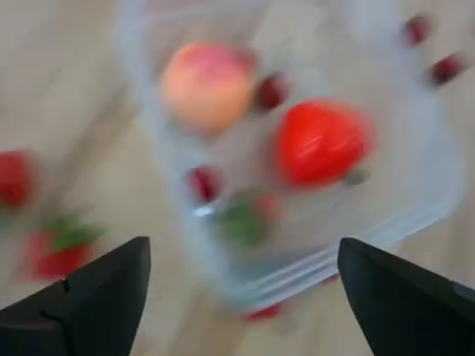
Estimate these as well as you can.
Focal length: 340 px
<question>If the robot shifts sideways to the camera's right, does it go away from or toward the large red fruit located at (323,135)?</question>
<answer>toward</answer>
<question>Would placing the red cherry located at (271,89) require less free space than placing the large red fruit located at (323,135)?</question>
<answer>yes</answer>
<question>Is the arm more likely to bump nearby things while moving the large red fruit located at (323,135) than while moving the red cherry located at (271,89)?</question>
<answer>yes</answer>
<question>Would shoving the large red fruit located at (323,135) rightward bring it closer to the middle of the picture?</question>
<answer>no</answer>
